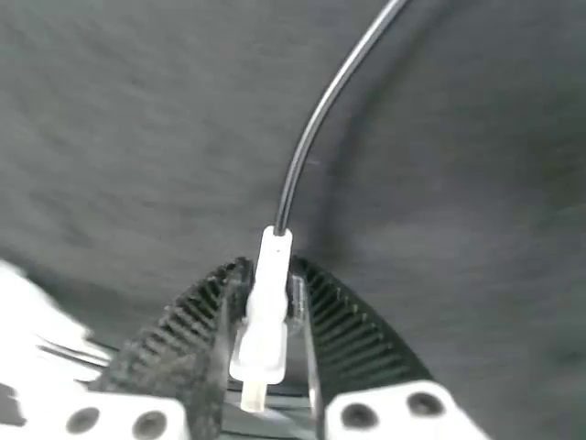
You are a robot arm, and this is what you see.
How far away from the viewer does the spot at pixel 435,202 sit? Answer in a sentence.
That's 0.129m.
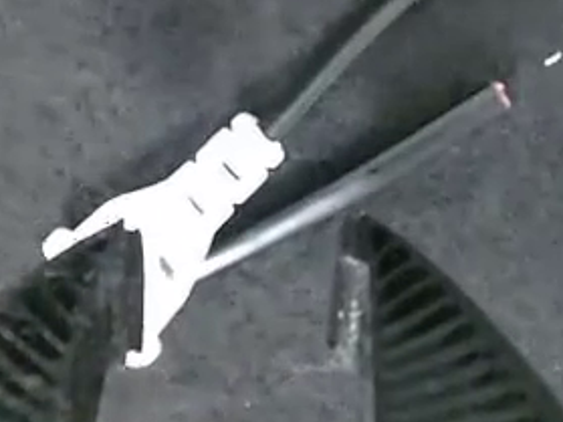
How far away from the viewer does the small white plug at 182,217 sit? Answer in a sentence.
That's 0.141m.
